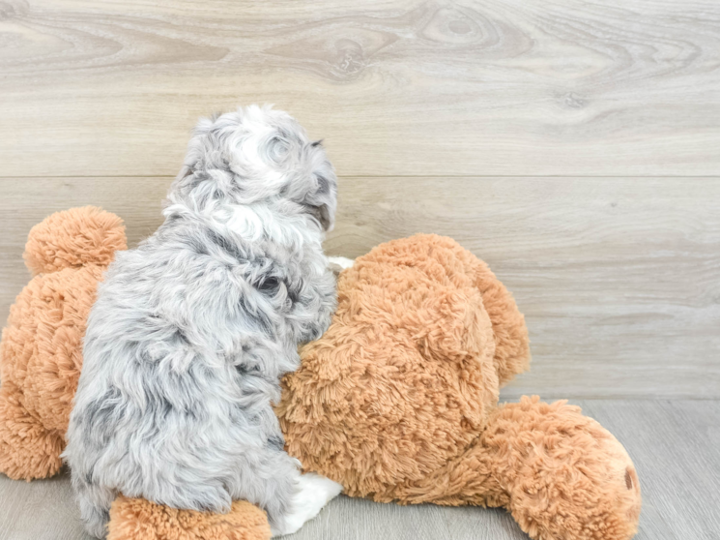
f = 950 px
Prompt: how wide the grey and white puppy at (209, 332) is?
A) 13.1cm
B) 2.8cm
C) 6.1cm
Response: A)

Prompt: How long is the grey and white puppy at (209, 332) in reality?
A) 16.1cm
B) 9.0cm
C) 5.1cm
D) 28.6cm
Response: D)

Prompt: Depth reading at the grey and white puppy at (209, 332)?
A) 28.1cm
B) 13.6cm
C) 58.1cm
Response: C)

Prompt: what is distance of the brown teddy bear at (335, 410) to the camera
A) 107.8cm
B) 62.9cm
Response: B)

